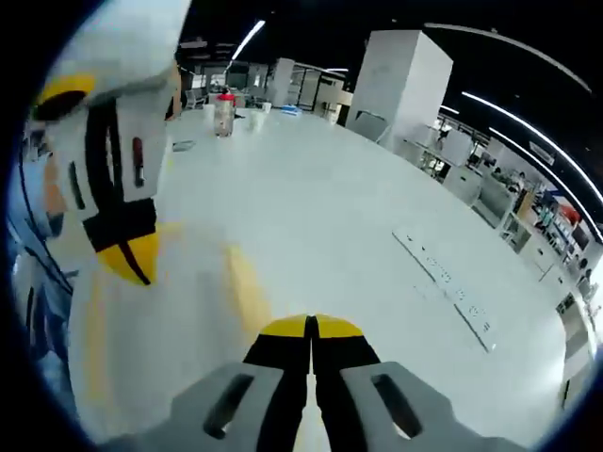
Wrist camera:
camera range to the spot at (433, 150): 205.0 cm.
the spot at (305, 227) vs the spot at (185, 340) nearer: The spot at (185, 340).
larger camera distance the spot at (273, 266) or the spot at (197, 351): The spot at (273, 266).
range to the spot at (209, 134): 64.9 cm.
